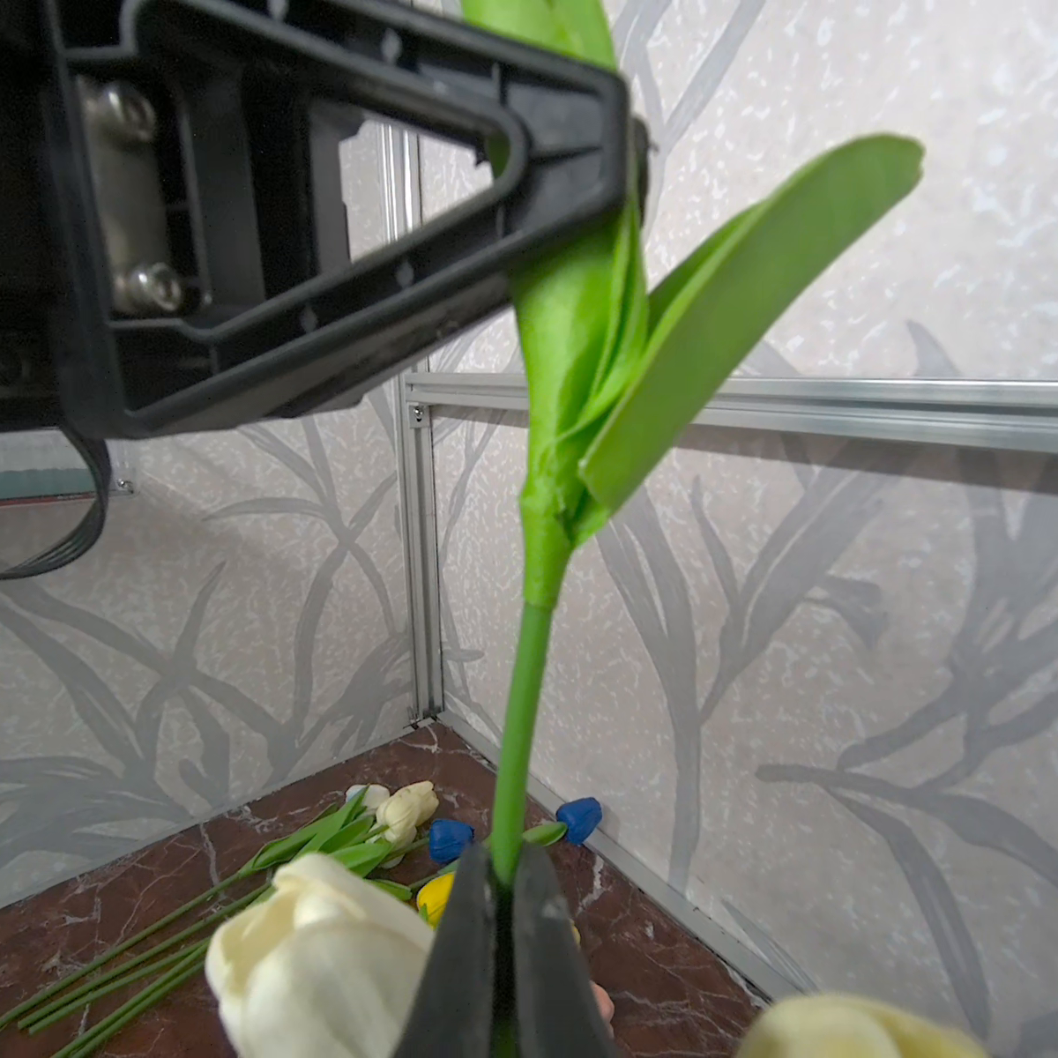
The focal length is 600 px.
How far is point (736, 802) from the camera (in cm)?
46.8
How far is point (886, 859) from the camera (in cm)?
38.4
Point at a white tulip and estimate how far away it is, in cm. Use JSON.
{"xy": [315, 964], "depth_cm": 9.0}
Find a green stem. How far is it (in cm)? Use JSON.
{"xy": [538, 619], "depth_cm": 8.5}
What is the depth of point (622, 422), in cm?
7.9
